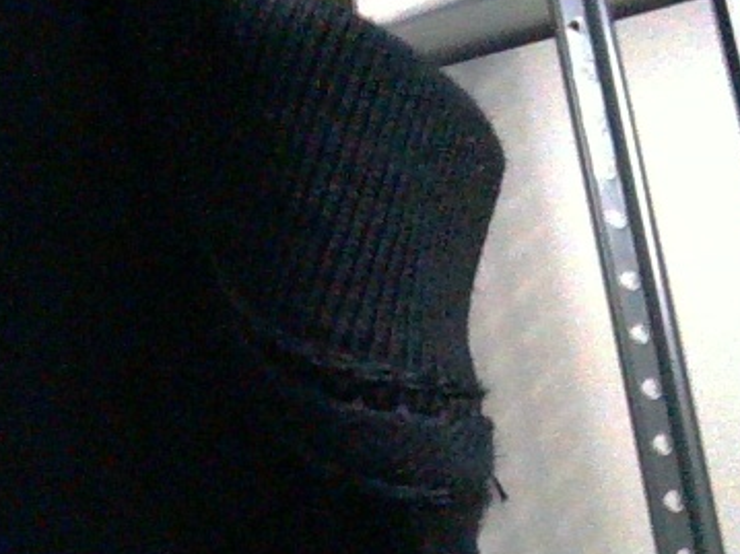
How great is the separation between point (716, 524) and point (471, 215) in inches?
31.80

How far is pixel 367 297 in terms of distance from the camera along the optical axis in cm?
6.1

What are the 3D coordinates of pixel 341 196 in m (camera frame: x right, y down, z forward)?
(-0.002, -0.006, 0.062)

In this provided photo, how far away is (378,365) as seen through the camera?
60 mm

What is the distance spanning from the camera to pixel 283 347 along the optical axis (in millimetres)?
61

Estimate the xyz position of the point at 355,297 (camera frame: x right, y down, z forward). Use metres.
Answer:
(-0.001, 0.002, 0.061)

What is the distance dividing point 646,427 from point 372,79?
2.652ft

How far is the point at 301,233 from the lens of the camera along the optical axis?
0.202 feet

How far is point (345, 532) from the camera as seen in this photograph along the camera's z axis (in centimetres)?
6.2

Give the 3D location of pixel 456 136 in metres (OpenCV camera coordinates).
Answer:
(0.006, -0.011, 0.066)

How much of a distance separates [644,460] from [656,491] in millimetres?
31

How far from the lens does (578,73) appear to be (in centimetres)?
86.2

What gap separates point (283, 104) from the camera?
62mm

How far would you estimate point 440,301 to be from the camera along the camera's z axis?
2.51 inches

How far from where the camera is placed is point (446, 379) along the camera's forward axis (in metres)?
0.062
